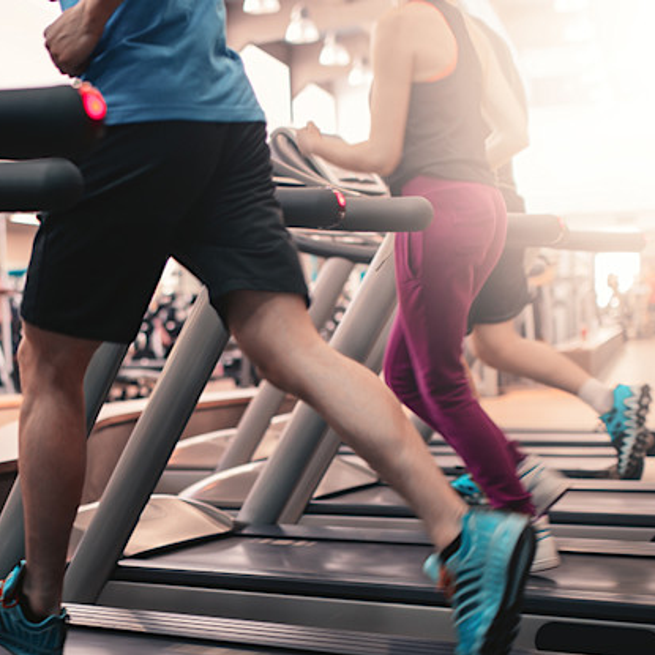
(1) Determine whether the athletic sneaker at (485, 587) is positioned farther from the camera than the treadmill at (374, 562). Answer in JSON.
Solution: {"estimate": false}
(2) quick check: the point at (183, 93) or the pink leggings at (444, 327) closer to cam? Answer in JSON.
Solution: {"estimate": "point at (183, 93)"}
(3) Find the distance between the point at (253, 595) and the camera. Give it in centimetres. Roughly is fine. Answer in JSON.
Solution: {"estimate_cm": 387}
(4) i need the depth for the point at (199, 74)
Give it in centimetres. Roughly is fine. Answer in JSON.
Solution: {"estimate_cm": 285}
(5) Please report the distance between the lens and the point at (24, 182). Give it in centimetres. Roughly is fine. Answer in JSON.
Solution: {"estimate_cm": 262}
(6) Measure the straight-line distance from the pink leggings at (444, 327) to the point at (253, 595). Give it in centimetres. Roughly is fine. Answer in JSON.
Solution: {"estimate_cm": 70}
